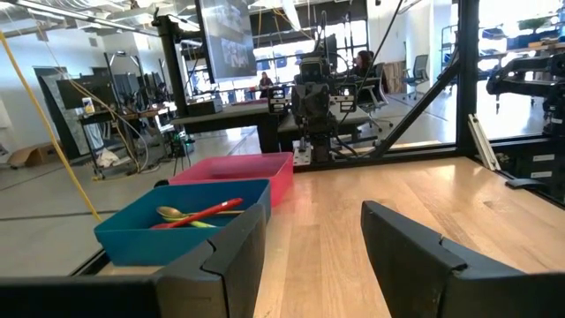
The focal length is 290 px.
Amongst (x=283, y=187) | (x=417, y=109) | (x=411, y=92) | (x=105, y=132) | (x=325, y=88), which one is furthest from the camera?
(x=411, y=92)

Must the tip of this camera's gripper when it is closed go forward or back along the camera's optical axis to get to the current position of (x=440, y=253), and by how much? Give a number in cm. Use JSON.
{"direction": "back", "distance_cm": 4.5}

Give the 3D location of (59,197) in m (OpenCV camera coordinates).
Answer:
(-2.874, 0.453, 3.610)

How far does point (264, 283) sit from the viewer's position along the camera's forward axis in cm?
36.8

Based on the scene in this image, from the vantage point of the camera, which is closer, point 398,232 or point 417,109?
point 398,232

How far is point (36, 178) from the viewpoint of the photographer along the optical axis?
466.6 cm

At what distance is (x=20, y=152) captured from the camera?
4.94 m

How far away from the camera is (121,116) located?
3.84 meters

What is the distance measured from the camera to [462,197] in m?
0.51

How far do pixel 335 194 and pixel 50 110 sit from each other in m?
5.86

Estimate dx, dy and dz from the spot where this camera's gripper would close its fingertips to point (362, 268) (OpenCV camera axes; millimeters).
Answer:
(89, 119, 257)

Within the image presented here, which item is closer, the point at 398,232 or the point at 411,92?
the point at 398,232

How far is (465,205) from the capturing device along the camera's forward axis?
48.2cm

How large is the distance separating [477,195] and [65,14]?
5.79m

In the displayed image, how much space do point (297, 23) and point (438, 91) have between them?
13.838ft

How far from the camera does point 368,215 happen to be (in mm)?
98

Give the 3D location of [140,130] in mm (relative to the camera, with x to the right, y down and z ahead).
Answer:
(-2139, -469, 4227)

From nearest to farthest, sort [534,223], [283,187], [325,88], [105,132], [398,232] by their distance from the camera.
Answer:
1. [398,232]
2. [534,223]
3. [325,88]
4. [283,187]
5. [105,132]

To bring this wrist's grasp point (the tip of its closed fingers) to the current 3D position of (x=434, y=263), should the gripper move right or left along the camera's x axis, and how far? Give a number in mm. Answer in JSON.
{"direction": "right", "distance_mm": 23}

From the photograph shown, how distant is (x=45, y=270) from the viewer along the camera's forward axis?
6.657 ft

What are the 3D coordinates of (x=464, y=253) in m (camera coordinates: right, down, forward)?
(0.041, 0.021, 0.065)

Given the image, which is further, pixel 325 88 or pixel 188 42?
pixel 188 42

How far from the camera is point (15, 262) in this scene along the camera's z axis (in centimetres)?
219.5

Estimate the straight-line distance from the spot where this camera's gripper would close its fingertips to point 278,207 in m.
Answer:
0.48

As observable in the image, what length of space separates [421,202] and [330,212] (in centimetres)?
16.4

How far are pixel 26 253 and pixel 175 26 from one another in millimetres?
2465

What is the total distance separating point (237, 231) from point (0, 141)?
6675 millimetres
